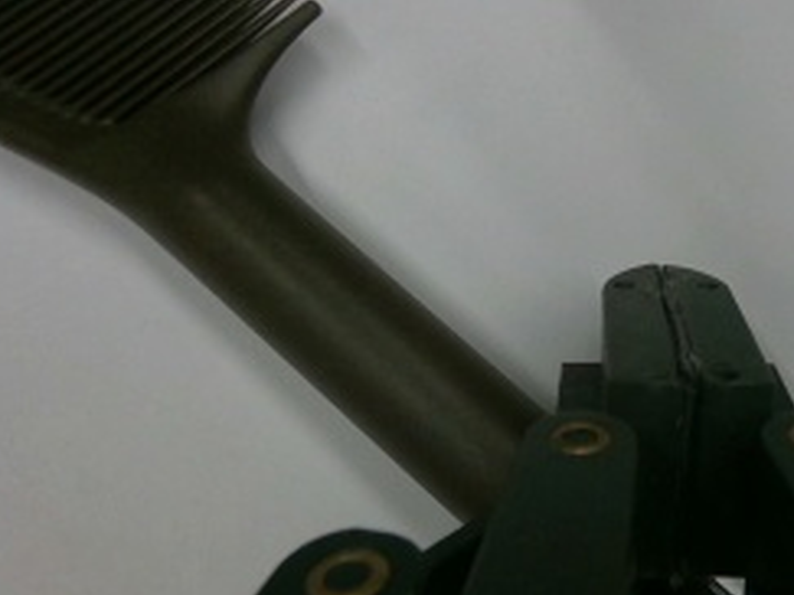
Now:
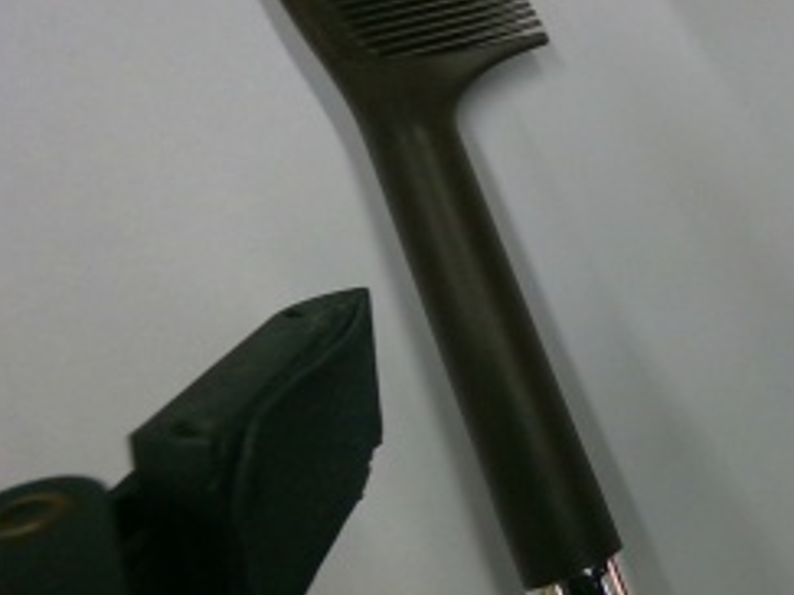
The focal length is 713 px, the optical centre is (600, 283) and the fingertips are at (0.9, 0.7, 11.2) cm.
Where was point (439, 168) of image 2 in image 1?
[264, 225]
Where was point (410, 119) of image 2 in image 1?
[182, 183]
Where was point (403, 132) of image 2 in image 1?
[184, 203]
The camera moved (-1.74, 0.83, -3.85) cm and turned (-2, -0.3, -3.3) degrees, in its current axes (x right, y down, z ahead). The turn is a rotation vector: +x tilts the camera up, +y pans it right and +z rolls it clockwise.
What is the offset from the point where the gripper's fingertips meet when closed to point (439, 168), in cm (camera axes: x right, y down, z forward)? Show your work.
Same point in image 1: (264, 225)
Lens distortion: small
Without the rotation = (264, 225) rotated by (2, 0.3, 3.3) degrees = (272, 181)
Disparity in x = 272 − 439 = -167 px
Pixels from centre = 272 − 600 = -328 px
Depth = (focal length × move right − pixels from centre × move ahead) / disparity = (713 × (-1.74) − (-328) × (-3.85)) / (-167) = (-1240.62 − 1262.8) / (-167) = -2503.42 / (-167) = 15.0 cm
Right of the camera = (x − centre x) × depth / focal length = (439 − 600) × 15.0 / 713 = -3.4 cm
Down from the camera = (y − centre y) × depth / focal length = (168 − 283) × 15.0 / 713 = -2.4 cm
Offset = (right, down, depth) − fingertips = (-3.4, -2.4, 15.0) − (0.9, 0.7, 11.2) = (-4.3, -3.1, 3.8) cm
Would the fingertips close on that exact spot? no
